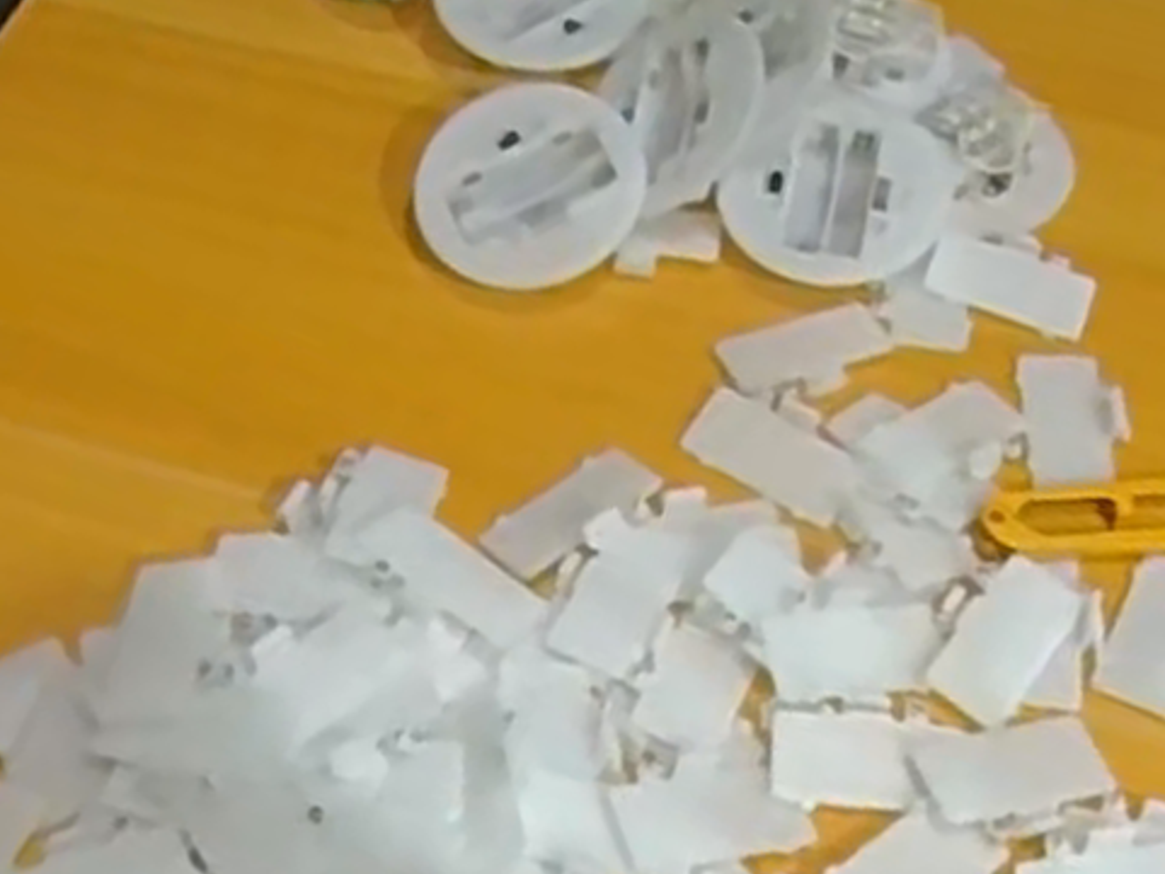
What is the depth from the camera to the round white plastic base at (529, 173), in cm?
54.4
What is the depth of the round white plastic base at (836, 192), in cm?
55.0
